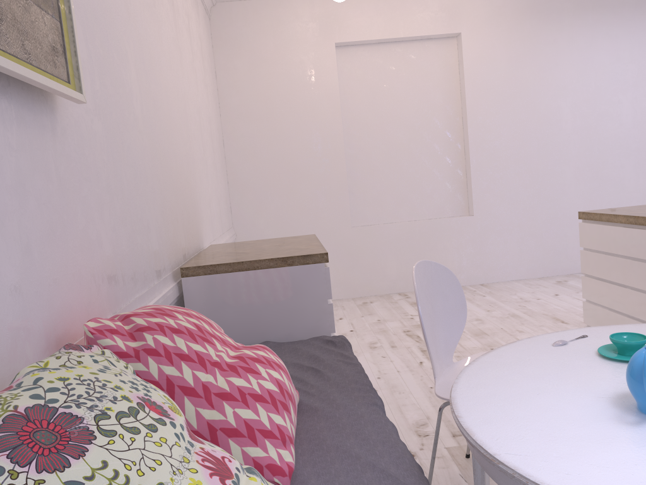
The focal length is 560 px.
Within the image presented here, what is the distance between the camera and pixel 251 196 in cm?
542

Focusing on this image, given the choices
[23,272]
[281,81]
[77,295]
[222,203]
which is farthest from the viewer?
[281,81]

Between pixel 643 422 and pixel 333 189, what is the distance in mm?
4505

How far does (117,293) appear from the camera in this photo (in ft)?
5.54

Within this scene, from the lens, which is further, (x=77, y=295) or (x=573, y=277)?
(x=573, y=277)

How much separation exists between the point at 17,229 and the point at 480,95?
5075 millimetres

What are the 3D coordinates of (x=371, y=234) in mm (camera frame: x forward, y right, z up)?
(5538, 478, 78)

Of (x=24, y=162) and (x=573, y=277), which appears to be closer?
(x=24, y=162)

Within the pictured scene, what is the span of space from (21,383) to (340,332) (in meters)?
3.63

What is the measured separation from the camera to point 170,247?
249 centimetres

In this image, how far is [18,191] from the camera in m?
1.13

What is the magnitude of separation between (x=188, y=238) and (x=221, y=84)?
2766 mm

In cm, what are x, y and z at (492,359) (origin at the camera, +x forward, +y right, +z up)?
(152, 46, -32)

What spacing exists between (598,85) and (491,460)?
5512 mm

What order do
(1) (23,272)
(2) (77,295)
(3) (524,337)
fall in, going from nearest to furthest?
(1) (23,272) < (2) (77,295) < (3) (524,337)

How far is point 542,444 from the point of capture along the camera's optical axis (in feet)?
3.37

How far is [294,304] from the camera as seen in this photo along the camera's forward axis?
250 cm

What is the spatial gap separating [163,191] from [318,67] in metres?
3.28

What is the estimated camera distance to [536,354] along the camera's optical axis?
152cm

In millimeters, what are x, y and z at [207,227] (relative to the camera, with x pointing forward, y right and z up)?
(3740, -770, 103)

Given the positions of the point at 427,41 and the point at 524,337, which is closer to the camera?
the point at 524,337

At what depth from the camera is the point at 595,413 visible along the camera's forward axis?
1136 mm

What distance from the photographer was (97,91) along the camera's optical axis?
66.7 inches
